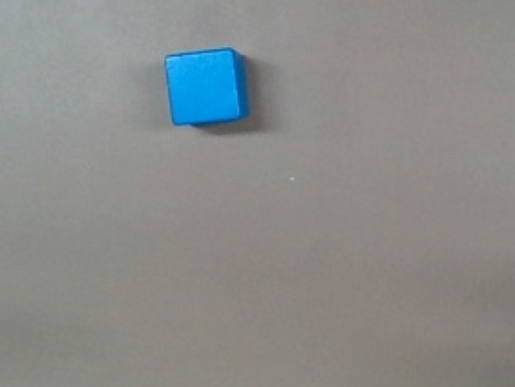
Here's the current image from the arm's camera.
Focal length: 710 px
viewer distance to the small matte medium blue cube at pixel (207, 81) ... 495 mm
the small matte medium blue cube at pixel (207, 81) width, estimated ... 55 mm
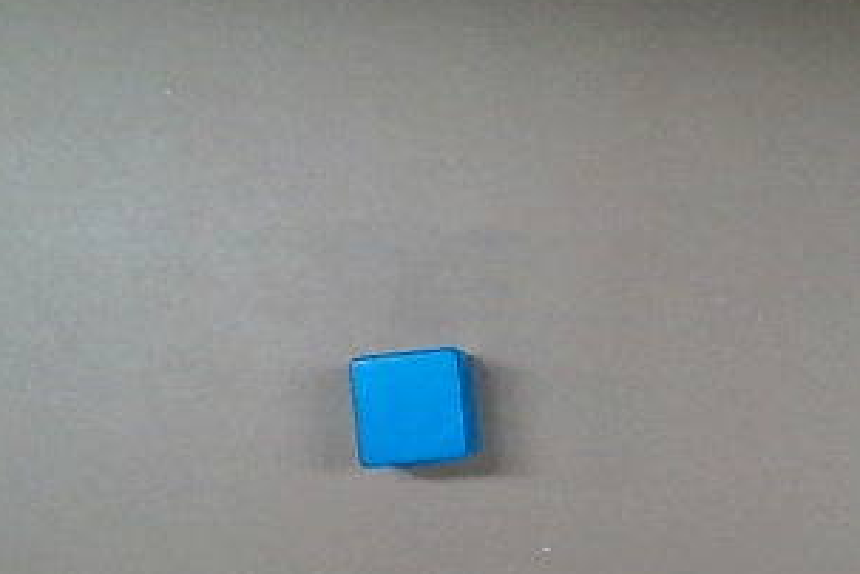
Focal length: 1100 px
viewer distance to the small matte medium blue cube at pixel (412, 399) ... 491 mm
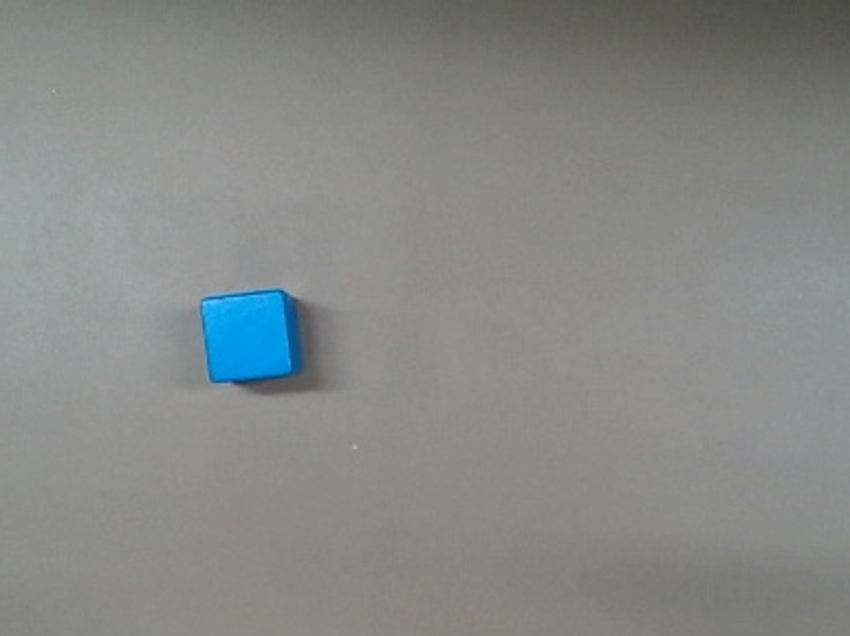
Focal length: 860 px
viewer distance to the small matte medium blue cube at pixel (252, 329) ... 494 mm
